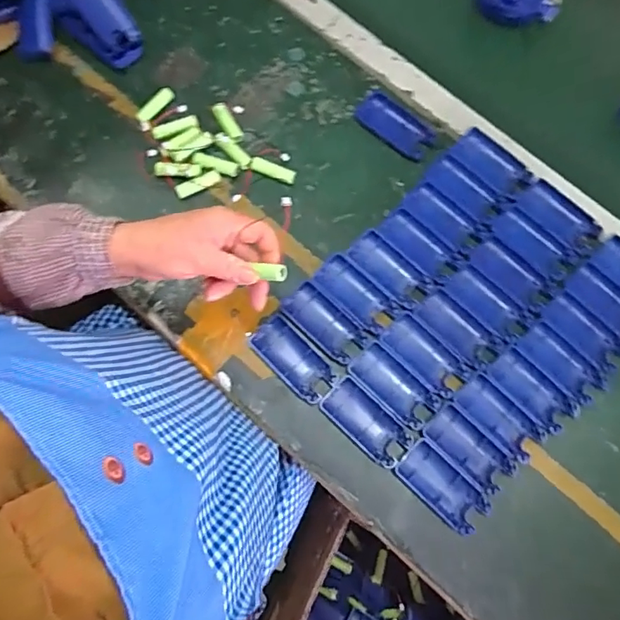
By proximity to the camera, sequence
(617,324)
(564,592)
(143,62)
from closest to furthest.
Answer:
(564,592)
(617,324)
(143,62)

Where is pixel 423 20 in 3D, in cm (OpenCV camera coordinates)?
(16.4, -42.0, 73.5)

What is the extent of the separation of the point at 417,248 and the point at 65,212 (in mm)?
352

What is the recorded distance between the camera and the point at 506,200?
0.577m

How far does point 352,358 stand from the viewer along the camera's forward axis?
1.722 ft

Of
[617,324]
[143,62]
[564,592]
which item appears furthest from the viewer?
[143,62]

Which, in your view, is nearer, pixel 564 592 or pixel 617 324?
pixel 564 592

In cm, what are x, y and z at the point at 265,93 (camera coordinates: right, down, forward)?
(-5.3, -26.2, 61.2)

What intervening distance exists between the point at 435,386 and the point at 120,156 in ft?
1.402

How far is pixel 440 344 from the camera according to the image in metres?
0.533

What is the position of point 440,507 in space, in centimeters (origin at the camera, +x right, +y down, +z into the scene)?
(12.7, 19.2, 49.2)

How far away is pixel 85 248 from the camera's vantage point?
39.2cm

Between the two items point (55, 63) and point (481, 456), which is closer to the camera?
point (481, 456)

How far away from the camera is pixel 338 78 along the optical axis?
61.4 centimetres

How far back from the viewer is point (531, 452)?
0.510 meters

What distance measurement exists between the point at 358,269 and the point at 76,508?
0.367 metres

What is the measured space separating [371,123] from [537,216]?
220 millimetres

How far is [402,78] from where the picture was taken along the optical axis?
2.039 ft

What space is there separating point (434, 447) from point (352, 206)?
0.278 metres

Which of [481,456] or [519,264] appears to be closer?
[481,456]

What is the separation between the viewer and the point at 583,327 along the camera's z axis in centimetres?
54.3

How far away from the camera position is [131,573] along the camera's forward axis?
260 mm

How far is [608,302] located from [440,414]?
0.227 meters
